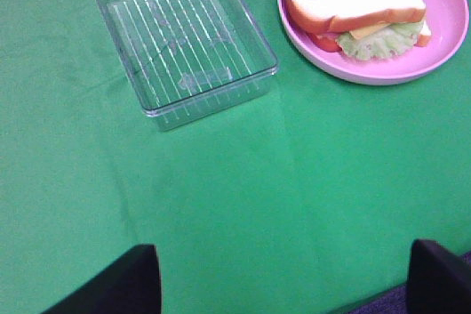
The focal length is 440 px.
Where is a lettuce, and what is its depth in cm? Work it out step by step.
Position in the image: (395, 38)
Edge pixels: (343, 49), (418, 35)
Apparent size = sqrt((418 - 343)**2 + (49 - 35)**2) = 76 px
Real size ~ 8.5 cm
Depth = focal length * real size / apparent size = 440 * 8.5 / 76 = 49.2 cm
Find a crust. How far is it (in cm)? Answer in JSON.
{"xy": [316, 26], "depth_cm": 44.3}
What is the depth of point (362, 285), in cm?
38.5
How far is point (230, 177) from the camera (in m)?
0.41
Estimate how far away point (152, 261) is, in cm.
11.1
